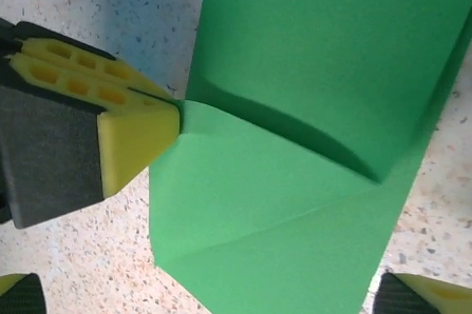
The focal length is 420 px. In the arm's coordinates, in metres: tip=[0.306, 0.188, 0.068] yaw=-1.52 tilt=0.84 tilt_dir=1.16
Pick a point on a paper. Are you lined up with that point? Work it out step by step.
Paper: at (339, 42)
Where the gripper would land, going straight down: (341, 229)
Error right in the image ≈ -0.002 m
Error up in the image ≈ 0.060 m
Image right, in the arm's axes = (cos(yaw), sin(yaw)) = (cos(-1.52), sin(-1.52)) = (0.051, -0.999)
Image up, in the arm's axes = (-sin(yaw), cos(yaw)) = (0.999, 0.051)
Move = error right × image right + error up × image up = -0.002 × (0.051, -0.999) + 0.060 × (0.999, 0.051) = (0.060, 0.005) m
Goal = tip + move = (0.306, 0.188) + (0.060, 0.005) = (0.366, 0.193) m
Distance to move = √(0.060² + 0.005²) = 0.060 m
Lined up (within 0.02 m)? 0.060 ≥ 0.02, so no
